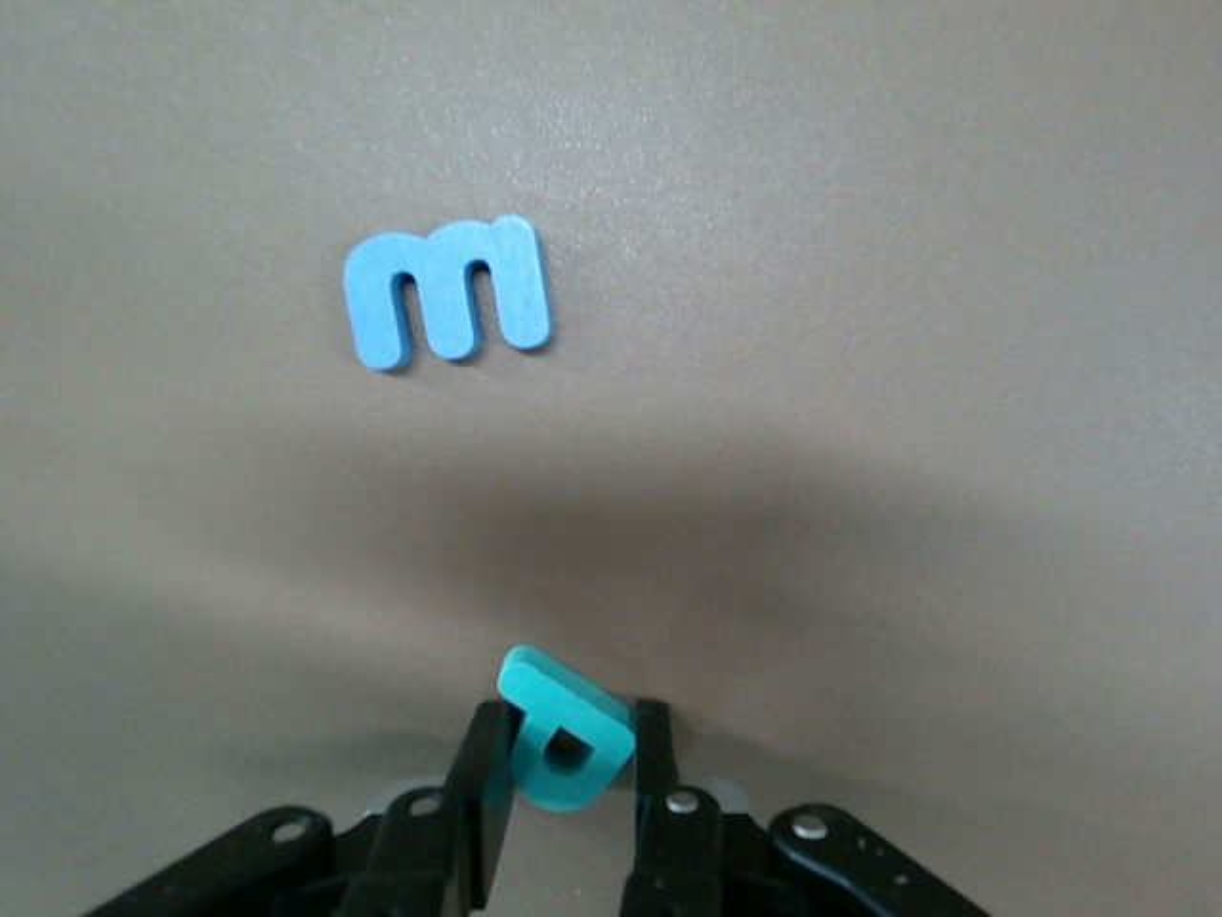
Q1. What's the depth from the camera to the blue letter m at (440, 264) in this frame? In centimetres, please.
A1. 13.5

